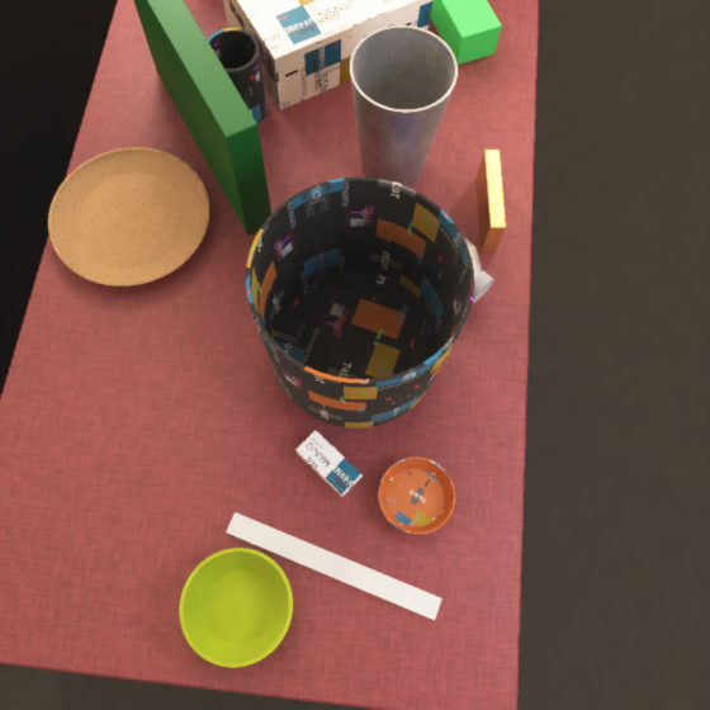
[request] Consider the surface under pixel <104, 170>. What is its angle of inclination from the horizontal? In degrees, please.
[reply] 22°.
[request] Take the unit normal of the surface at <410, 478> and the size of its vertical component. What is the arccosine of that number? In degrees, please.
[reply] 0°.
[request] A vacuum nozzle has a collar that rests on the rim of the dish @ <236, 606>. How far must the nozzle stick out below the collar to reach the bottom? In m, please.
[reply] 0.026 meters.
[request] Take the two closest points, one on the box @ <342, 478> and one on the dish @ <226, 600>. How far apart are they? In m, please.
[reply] 0.083 meters.
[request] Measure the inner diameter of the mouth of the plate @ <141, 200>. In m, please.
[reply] 0.158 meters.
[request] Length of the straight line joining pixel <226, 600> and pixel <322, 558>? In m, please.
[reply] 0.090 meters.
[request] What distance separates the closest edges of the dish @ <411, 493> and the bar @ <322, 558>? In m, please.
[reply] 0.041 meters.
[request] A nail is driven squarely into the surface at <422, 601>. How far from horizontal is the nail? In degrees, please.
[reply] 90°.
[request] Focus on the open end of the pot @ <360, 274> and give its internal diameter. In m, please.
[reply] 0.173 meters.
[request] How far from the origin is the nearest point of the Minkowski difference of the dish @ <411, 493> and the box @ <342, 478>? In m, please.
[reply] 0.018 meters.
